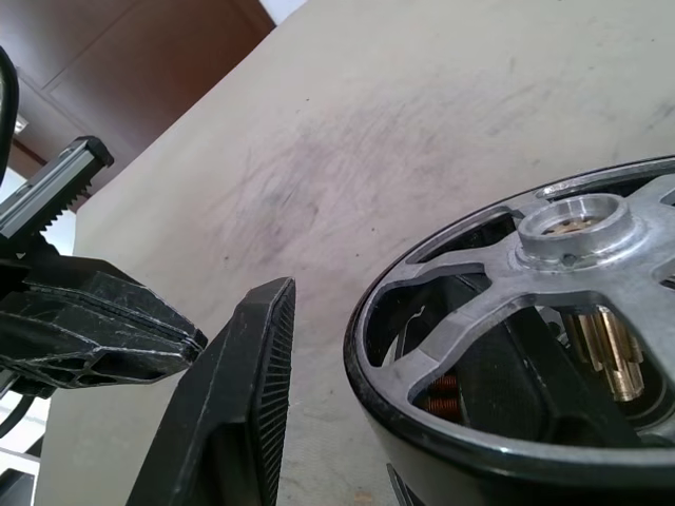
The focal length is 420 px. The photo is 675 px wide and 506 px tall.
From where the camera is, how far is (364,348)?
0.078m

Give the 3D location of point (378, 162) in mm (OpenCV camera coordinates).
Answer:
(24, -48, 221)

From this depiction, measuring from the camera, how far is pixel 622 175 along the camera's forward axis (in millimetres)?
95

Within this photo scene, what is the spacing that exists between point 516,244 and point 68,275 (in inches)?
4.30

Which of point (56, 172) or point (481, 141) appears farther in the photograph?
point (481, 141)

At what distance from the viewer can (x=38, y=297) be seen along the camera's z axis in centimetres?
10.4

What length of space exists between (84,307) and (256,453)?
0.064 meters

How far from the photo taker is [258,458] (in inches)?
2.41

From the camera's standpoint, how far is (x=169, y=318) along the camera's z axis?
0.096 m

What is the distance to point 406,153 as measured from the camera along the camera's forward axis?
210 mm

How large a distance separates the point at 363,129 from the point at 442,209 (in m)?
0.100

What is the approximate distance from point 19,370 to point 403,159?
173mm

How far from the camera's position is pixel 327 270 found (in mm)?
192

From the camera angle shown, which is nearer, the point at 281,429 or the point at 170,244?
the point at 281,429

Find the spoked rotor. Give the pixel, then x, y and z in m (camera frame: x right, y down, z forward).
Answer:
(526,317), at (0.032, 0.011, 0.069)

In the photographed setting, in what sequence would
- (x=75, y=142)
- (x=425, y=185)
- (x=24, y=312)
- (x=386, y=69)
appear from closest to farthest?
(x=24, y=312)
(x=75, y=142)
(x=425, y=185)
(x=386, y=69)

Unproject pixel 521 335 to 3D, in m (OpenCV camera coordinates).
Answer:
(0.031, 0.013, 0.067)

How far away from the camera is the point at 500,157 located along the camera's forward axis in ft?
0.548
